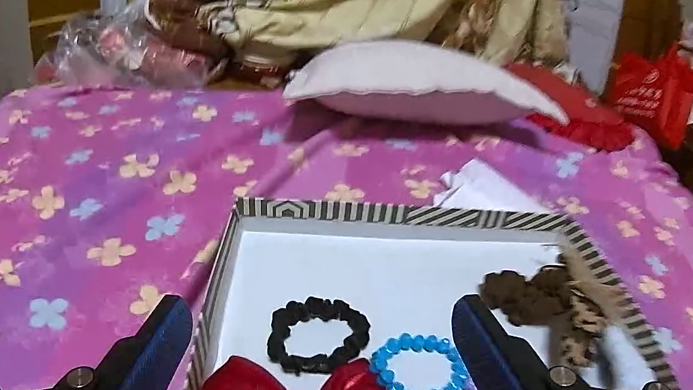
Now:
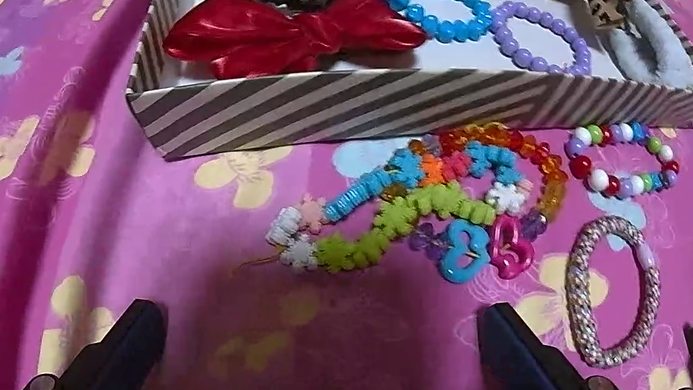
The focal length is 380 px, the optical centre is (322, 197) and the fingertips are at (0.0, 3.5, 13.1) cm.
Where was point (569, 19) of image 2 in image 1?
[544, 348]
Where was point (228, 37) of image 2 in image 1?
out of view
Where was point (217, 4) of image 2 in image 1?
[239, 369]
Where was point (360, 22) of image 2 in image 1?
out of view
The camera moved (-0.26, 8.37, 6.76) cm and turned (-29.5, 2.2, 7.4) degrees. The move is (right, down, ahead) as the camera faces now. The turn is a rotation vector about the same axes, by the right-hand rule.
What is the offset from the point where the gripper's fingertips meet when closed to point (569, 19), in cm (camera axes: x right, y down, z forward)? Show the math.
In image 1: (544, 348)
Lens distortion: too large to triangulate
Depth by eye: about 19.9 cm
Right of the camera: about 16.9 cm
Down from the camera: about -12.2 cm
From the fingertips = (right, down, depth) - fingertips = (16.9, -12.2, 19.9) - (0.0, 3.5, 13.1) = (16.9, -15.7, 6.8) cm
Between the fingers? no
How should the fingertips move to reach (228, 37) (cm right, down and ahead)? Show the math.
In image 1: out of view, so can't triangulate
Depth by eye: about 13.9 cm
Right of the camera: about -3.8 cm
Down from the camera: about -6.4 cm
From the fingertips = (right, down, depth) - fingertips = (-3.8, -6.4, 13.9) - (0.0, 3.5, 13.1) = (-3.8, -9.9, 0.8) cm
Between the fingers? no
